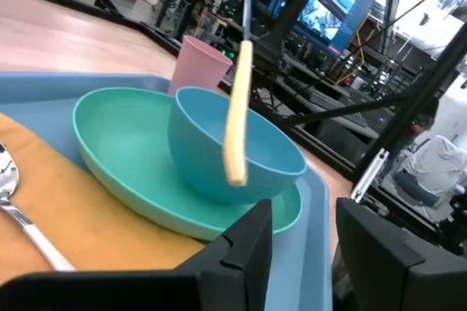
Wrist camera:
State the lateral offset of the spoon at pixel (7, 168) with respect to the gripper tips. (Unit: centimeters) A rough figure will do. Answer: left by 18
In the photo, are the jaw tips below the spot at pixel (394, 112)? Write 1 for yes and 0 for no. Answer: 1
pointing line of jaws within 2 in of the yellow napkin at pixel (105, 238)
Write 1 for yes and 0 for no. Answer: 0
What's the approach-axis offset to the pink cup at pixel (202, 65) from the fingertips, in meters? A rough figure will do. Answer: 0.32
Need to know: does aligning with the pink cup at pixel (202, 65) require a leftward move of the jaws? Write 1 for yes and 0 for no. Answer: 1
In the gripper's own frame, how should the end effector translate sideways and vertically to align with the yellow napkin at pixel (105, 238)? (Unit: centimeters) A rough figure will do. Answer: left by 12 / down by 6
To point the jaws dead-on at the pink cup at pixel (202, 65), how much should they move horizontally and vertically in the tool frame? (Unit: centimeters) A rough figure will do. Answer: left by 11 / up by 4
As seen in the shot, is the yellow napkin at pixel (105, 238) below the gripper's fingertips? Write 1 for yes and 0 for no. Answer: 1
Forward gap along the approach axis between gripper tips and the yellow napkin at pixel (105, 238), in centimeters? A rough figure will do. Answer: 6
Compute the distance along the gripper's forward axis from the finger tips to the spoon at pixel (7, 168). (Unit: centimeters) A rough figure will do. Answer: 6
